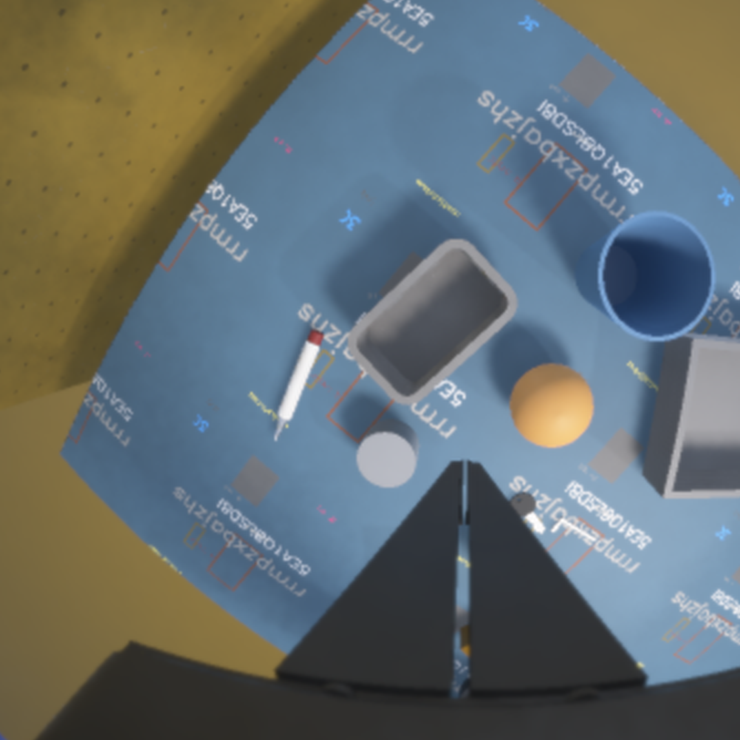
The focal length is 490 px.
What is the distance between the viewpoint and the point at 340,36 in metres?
0.373

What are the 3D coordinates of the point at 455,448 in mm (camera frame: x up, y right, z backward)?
(-69, 73, -425)

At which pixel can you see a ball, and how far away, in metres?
(550,406), 0.339 metres

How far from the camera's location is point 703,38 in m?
0.925

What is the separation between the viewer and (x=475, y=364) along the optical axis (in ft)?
1.337

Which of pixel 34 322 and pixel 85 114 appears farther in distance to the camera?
pixel 34 322

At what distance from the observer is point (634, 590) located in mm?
424

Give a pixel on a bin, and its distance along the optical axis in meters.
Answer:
(433, 322), 0.404 meters

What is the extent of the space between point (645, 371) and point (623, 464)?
8.9cm

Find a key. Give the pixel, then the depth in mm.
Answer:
(526, 508), 421 mm

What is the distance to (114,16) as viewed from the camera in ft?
0.885

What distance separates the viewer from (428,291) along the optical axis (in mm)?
400

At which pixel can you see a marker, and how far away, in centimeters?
(297, 379), 42.5 centimeters

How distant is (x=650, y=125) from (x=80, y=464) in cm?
68.6

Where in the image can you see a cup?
[650,275]

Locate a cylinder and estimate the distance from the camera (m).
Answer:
[388, 453], 0.396 m

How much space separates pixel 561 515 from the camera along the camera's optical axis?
42.1 centimetres

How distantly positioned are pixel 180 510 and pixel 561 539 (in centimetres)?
38.6

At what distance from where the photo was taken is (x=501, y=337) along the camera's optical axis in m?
0.399

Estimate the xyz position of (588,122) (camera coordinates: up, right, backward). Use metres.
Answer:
(0.209, 0.179, -0.350)

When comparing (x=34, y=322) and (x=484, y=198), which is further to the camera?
(x=34, y=322)

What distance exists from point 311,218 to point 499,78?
0.203 metres
